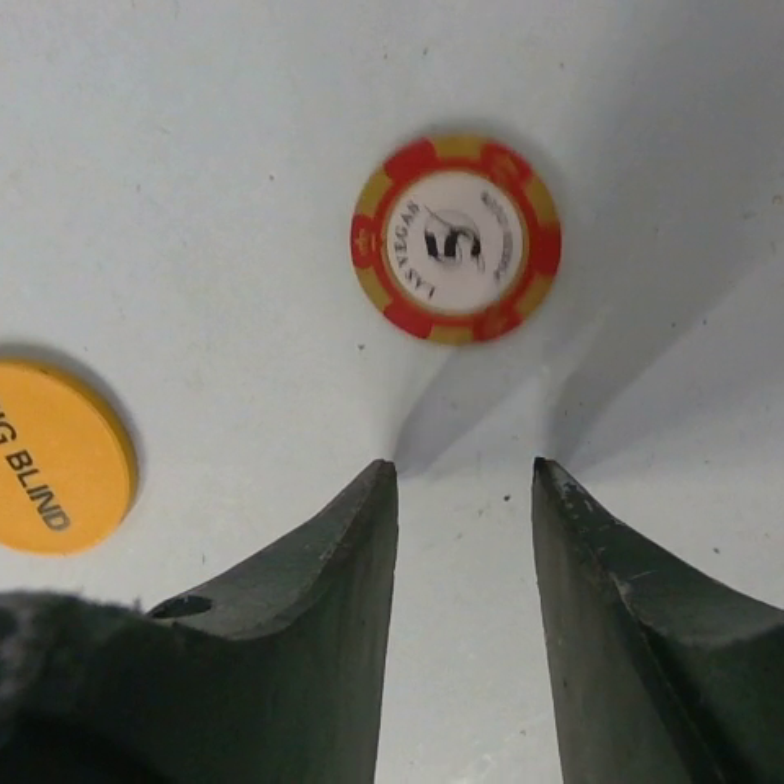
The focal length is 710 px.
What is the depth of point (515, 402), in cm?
14.6
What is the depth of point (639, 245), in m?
0.133
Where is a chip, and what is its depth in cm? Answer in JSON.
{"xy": [453, 227], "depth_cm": 13.4}
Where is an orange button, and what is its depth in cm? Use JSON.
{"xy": [30, 461], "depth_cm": 15.4}
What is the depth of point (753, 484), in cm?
15.0
